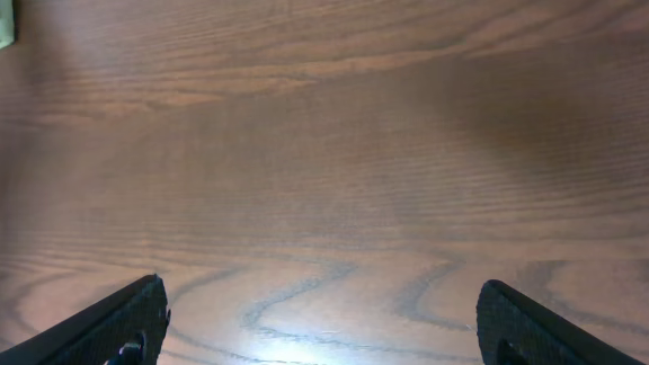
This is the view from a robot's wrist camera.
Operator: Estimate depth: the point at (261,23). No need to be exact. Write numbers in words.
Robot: Three hundred ninety-eight millimetres.
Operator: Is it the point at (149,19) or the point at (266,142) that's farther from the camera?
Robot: The point at (149,19).
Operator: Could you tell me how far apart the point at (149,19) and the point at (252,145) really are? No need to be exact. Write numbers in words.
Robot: Two hundred thirty-eight millimetres.
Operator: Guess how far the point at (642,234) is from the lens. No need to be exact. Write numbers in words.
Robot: Two hundred sixty-five millimetres.
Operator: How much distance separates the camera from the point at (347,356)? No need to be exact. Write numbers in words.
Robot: Three hundred four millimetres.
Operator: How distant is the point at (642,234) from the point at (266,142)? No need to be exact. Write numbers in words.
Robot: Three hundred fourteen millimetres.
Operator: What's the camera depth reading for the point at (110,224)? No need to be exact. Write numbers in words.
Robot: Three hundred ninety-nine millimetres.
